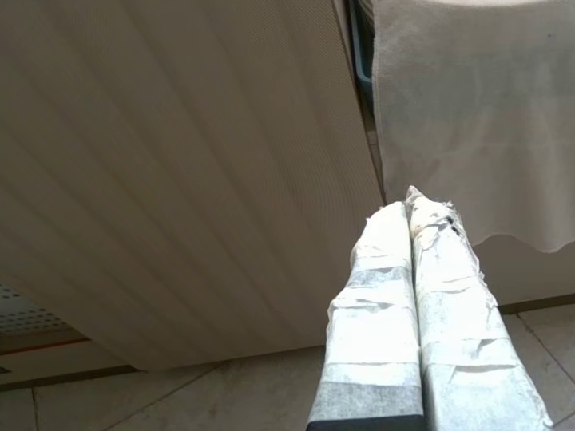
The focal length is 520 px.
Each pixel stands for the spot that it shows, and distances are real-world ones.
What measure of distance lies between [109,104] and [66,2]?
0.08 m

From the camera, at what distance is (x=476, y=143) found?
426mm

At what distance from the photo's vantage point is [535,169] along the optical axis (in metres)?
0.44

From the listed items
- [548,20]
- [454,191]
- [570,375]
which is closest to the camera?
[548,20]

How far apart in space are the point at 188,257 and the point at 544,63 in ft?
1.25

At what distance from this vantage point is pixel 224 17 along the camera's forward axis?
332 millimetres

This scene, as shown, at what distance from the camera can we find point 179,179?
0.46m

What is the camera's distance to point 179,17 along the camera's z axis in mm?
332

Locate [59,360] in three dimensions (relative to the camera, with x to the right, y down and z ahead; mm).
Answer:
(-336, 218, 820)

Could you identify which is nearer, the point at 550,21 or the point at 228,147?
the point at 550,21

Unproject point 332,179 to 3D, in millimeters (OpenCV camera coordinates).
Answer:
(41, -31, 447)

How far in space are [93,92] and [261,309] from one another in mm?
346

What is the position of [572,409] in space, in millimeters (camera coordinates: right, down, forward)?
(370, 253, 608)

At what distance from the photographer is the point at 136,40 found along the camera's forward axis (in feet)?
1.14

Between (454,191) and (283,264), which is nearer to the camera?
(454,191)

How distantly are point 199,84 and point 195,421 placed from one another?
57.1 centimetres

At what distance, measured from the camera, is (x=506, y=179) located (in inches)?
17.94

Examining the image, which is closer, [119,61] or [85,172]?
[119,61]

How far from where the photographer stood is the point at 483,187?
466mm

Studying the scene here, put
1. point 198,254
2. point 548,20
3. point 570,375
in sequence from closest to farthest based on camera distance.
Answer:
1. point 548,20
2. point 198,254
3. point 570,375

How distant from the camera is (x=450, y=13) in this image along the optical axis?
1.191 feet

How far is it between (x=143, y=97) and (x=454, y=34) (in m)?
0.23

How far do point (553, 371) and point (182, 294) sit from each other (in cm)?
49.4
